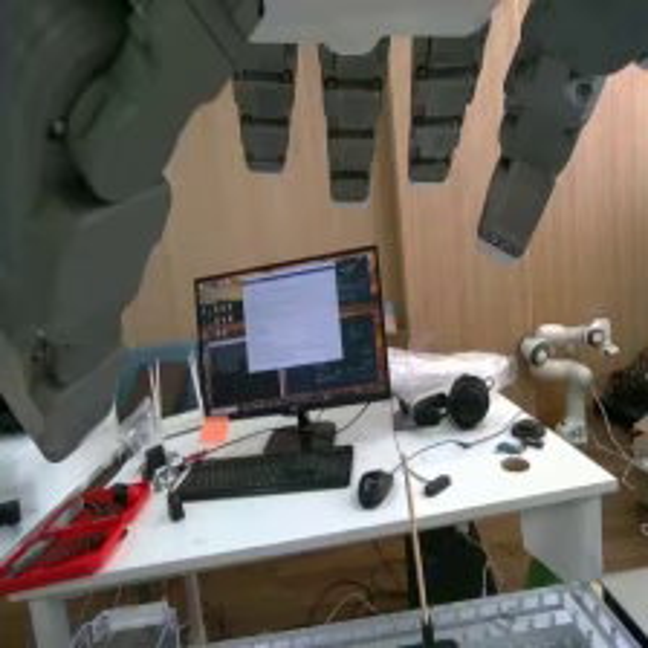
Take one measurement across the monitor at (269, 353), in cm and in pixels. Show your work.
Physical span ≈ 52.3 cm
Edge pixels: (201, 360), (382, 344)
Apparent span = √((382 - 201)² + (360 - 344)²) = 182 px
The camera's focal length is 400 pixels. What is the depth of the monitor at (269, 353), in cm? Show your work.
Depth = focal length · physical span / apparent span = 400 · 52.3 / 182 = 114.9 cm
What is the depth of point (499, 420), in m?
1.062
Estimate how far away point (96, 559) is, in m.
0.756
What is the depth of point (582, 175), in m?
2.662
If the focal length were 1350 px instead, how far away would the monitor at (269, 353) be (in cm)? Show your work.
Depth = focal length · physical span / apparent span = 1350 · 52.3 / 182 = 387.9 cm
